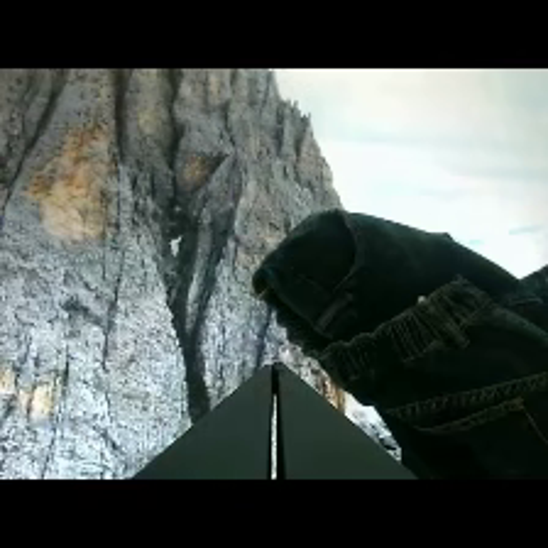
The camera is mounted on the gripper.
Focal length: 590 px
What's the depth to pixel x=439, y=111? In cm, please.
75.4 cm.
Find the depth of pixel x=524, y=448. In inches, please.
18.3 in.
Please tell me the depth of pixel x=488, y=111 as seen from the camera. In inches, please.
30.0 in.
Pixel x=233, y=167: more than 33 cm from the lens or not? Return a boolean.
True
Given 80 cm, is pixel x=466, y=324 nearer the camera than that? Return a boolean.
True
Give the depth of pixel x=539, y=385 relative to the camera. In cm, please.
46.3 cm.
